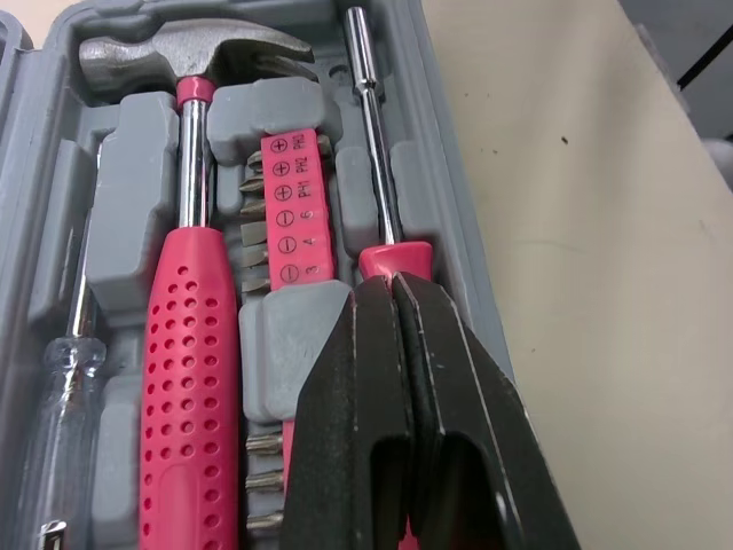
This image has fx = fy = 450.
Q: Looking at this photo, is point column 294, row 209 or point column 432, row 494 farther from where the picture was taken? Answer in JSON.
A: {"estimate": "point column 294, row 209"}
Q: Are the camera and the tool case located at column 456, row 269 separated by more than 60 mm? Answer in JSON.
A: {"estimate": true}
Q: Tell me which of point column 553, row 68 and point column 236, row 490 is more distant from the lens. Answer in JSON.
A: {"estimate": "point column 553, row 68"}
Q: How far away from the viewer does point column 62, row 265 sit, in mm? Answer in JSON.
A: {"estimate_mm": 107}
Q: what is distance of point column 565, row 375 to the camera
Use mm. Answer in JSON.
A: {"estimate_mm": 105}
